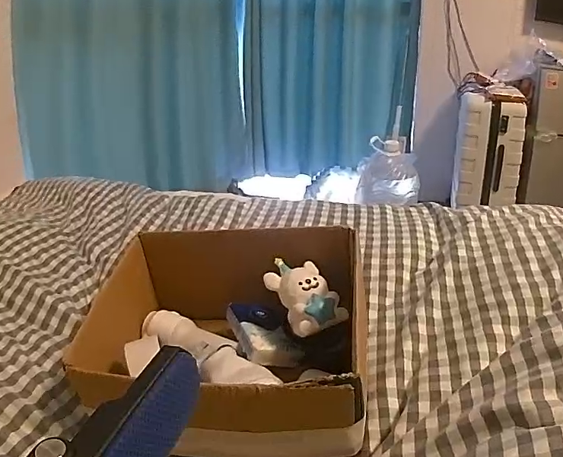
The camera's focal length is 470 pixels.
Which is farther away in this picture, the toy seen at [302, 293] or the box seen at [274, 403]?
the toy
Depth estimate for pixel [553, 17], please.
183.3 cm
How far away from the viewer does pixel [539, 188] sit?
186.3 cm
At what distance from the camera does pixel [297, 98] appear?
247.3 cm
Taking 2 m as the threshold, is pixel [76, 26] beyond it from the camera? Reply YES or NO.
NO
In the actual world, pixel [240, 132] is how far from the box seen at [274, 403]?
229.4 cm
